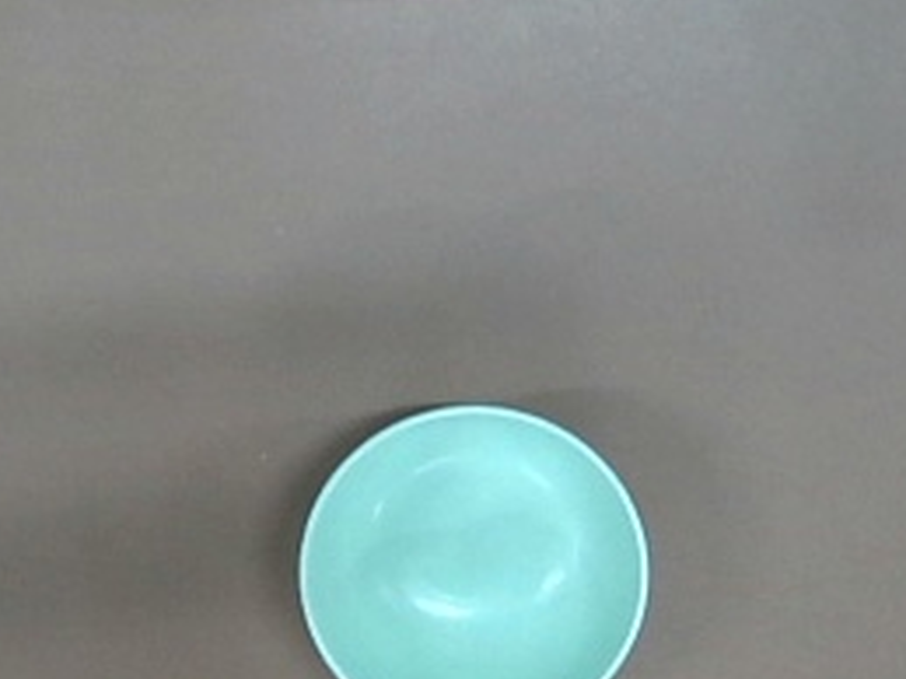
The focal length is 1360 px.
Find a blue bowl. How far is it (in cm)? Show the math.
Position in the image: (473, 558)
Endpoints: (302, 574), (645, 574)
Span in the image = 645 - 302 = 343 px
True span: about 13.6 cm
Depth = focal length * true span / span in the image = 1360 * 13.6 / 343 = 53.9 cm
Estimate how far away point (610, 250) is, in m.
0.55
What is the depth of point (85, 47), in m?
0.55
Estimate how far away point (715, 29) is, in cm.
54.0
